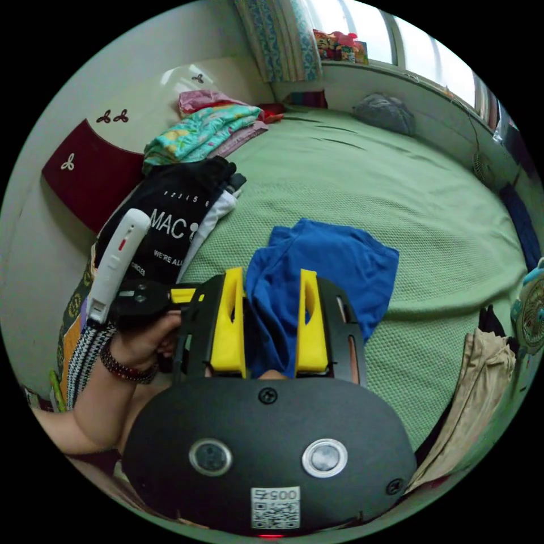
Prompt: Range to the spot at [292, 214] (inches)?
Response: 13.9 in

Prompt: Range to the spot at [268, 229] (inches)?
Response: 13.7 in

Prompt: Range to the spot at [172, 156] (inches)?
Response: 17.1 in

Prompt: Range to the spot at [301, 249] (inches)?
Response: 11.0 in

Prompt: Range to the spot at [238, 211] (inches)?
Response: 15.1 in

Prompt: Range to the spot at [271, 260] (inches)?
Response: 11.0 in

